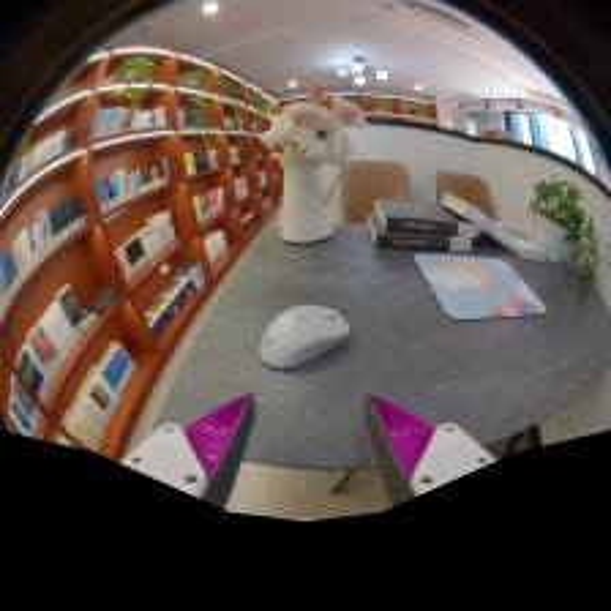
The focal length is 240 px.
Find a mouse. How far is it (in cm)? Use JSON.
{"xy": [298, 336], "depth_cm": 24.9}
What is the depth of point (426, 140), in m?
1.088
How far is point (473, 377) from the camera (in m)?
0.209
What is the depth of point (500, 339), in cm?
24.1
